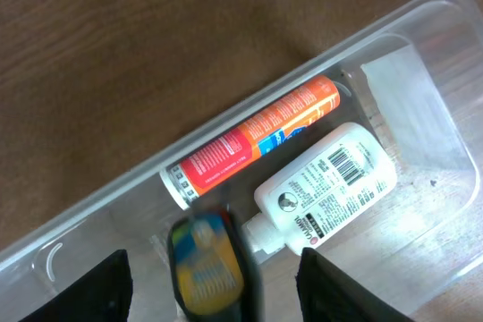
Query: Scanning the photo bottom row first and moving up, which gets encountered earlier, the white bottle at x=328, y=188 or the orange tube at x=257, y=135? Format: JSON
Result: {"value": "the white bottle"}
Query: Does the left half of the photo contain less or more of the white bottle at x=328, y=188 than the right half? Format: JSON
Result: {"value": "less"}
Query: If this image were projected onto a see-through screen, is the white bottle at x=328, y=188 on the right or left for viewers on the projector's side? Format: JSON
Result: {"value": "right"}
Query: Sorting by position in the frame with the highest in the image listed first, which of the orange tube at x=257, y=135 or the white bottle at x=328, y=188 comes first? Format: JSON
Result: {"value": "the orange tube"}
